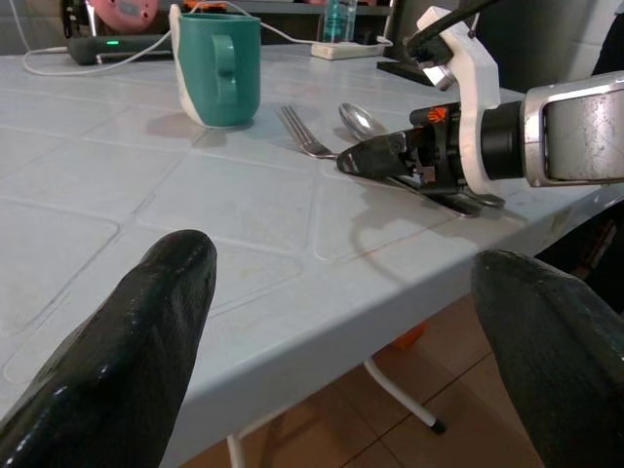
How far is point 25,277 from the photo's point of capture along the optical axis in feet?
0.637

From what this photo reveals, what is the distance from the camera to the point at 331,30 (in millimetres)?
890

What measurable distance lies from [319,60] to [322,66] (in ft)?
0.175

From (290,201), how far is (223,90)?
13.7 centimetres

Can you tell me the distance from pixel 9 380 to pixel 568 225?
38.4 cm

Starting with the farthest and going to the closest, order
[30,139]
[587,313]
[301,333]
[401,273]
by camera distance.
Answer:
[30,139] > [401,273] > [301,333] > [587,313]

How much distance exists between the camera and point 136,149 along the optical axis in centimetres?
33.8

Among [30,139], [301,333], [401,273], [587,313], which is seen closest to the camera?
[587,313]

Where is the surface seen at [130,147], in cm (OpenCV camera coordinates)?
(-16.1, -7.4, 34.2)

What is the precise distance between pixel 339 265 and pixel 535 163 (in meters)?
0.124

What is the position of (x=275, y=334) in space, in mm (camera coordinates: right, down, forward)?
(-18, 45, 175)

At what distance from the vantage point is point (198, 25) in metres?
0.324

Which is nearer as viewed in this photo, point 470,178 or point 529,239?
point 470,178

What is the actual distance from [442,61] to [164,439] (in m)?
0.236

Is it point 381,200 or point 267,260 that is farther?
point 381,200

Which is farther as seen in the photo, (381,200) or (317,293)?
(381,200)

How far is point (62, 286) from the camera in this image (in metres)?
0.190

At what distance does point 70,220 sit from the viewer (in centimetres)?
23.9

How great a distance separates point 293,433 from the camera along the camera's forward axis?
87.8cm

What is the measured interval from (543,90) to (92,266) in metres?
0.261

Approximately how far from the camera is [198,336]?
3.52 inches

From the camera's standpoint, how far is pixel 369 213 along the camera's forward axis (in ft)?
0.884

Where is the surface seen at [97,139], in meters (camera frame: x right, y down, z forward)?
(-0.195, -0.084, 0.352)
